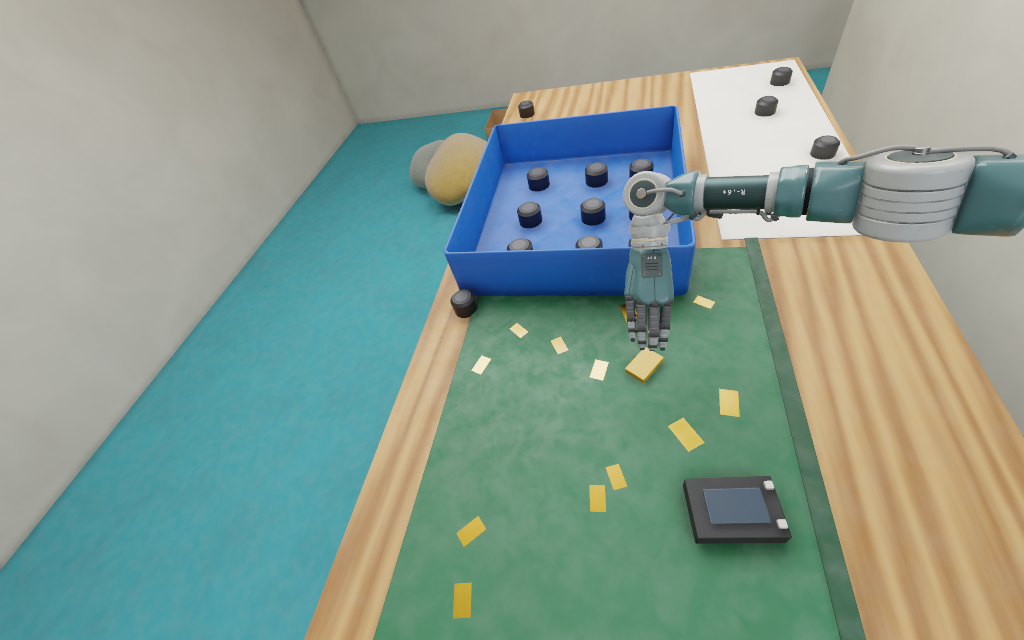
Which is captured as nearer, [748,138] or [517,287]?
[517,287]

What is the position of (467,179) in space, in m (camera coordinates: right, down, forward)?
(-0.261, -0.823, 2.507)

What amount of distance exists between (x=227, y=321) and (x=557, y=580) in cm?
247.7

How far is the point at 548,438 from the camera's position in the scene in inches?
32.21

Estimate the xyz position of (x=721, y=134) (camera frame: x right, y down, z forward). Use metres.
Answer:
(0.666, -0.589, 1.359)

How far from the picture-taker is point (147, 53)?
2.20 metres

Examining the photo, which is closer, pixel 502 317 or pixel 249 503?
pixel 502 317

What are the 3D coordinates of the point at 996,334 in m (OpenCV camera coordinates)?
(1.500, 0.045, 1.324)

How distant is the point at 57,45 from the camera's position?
185.1 cm

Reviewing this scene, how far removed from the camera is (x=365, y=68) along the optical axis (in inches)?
137.75

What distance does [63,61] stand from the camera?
187.2cm

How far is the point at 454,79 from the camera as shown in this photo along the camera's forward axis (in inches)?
135.54

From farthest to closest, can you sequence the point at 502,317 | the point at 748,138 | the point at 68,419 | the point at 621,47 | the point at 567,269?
the point at 621,47 > the point at 68,419 > the point at 748,138 > the point at 502,317 > the point at 567,269

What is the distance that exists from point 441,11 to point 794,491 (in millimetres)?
3600

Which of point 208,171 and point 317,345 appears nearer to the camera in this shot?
point 317,345

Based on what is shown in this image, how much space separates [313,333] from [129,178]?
3.822ft

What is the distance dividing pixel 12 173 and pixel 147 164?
0.54m

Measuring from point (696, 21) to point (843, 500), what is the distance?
325.7 centimetres

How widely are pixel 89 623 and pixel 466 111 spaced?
3.70 m

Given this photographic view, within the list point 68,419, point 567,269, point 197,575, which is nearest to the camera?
point 567,269

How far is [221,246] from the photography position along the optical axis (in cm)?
261.1

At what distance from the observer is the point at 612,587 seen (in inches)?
25.44

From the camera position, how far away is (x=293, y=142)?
316.0 centimetres
